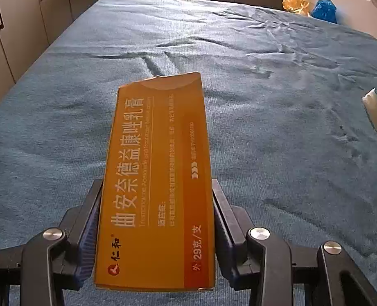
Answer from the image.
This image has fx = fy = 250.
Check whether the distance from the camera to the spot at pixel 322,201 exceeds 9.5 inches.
no
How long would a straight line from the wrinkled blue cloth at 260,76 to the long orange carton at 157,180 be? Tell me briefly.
I'd say 9.1 inches.
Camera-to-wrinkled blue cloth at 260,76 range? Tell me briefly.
The depth is 11.1 inches.
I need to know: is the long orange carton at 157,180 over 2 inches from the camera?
yes
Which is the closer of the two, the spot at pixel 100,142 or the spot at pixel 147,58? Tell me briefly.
The spot at pixel 100,142 is nearer the lens.
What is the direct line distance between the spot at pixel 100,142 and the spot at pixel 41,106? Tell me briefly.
My estimate is 3.4 inches.
